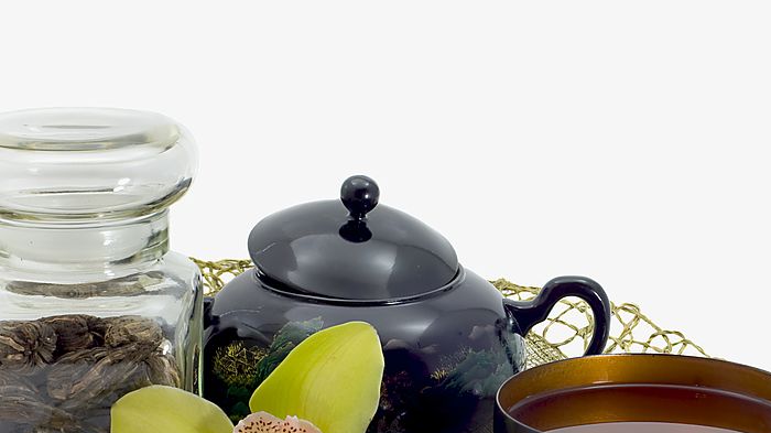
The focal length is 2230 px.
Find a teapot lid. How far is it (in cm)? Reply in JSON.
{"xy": [350, 249], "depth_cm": 77.0}
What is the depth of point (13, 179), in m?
0.72
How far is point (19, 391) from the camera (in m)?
0.72
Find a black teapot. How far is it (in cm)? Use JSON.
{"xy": [408, 322], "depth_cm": 76.2}
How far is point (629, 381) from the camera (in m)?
0.72
